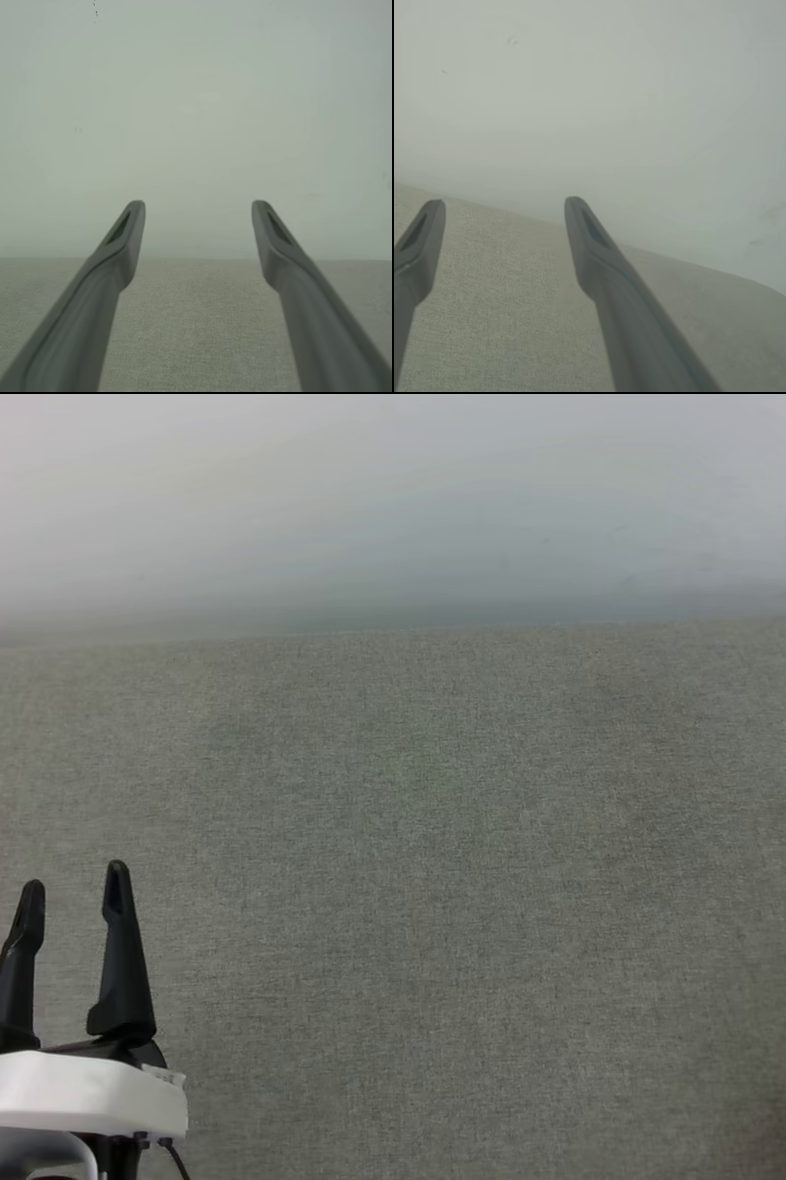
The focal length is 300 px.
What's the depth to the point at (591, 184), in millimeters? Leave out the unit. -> 701
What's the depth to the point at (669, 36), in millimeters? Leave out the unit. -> 599
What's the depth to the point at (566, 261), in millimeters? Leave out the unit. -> 431
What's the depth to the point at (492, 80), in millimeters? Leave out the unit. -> 544
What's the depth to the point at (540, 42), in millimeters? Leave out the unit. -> 539
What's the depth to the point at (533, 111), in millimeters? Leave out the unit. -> 592
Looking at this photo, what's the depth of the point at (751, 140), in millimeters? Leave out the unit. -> 755
